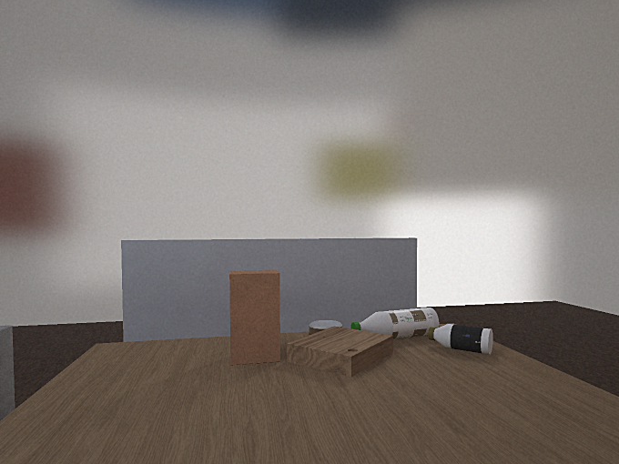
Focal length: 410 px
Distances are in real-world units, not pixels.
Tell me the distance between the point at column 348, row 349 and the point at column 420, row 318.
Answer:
28.8 cm
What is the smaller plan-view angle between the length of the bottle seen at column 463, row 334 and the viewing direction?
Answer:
55 deg
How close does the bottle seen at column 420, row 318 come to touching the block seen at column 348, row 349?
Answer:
1.0 cm
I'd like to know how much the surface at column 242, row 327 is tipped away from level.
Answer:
90 deg
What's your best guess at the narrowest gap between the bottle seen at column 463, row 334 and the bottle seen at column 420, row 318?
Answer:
3.9 cm
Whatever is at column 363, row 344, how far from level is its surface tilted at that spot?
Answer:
1 deg
